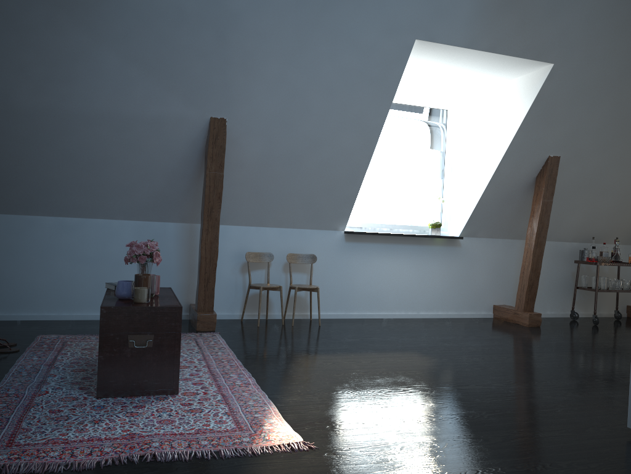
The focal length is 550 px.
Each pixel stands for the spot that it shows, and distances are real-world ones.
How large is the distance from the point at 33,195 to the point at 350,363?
10.4 ft

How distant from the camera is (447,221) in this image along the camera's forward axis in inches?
258

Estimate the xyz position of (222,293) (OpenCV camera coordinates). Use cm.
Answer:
(-95, 57, 554)

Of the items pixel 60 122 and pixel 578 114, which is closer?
pixel 60 122

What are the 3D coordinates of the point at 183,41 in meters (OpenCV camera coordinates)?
(-1.01, -1.50, 4.19)

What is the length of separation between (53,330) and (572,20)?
5192mm

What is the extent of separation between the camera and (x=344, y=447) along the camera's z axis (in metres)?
2.40

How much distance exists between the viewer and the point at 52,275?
5.03 m

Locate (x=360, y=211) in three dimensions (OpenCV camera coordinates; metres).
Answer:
(1.85, -1.04, 22.29)

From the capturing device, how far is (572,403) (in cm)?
323

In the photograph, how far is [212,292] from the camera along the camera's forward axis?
16.3 ft

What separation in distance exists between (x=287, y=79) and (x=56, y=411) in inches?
121

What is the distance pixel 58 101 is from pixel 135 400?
8.60 ft

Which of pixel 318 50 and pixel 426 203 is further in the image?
pixel 426 203

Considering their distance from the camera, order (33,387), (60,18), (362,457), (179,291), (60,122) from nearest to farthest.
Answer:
(362,457) < (33,387) < (60,18) < (60,122) < (179,291)

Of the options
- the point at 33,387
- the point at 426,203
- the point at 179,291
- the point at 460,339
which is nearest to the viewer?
the point at 33,387

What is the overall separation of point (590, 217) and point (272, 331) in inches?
167

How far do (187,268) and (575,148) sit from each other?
14.0 feet

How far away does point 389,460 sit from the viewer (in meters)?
2.29

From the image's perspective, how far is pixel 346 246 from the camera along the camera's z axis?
19.5 ft

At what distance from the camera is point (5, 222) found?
4.90 m

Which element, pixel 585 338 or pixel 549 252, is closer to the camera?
pixel 585 338

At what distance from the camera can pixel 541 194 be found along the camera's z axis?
5909 mm
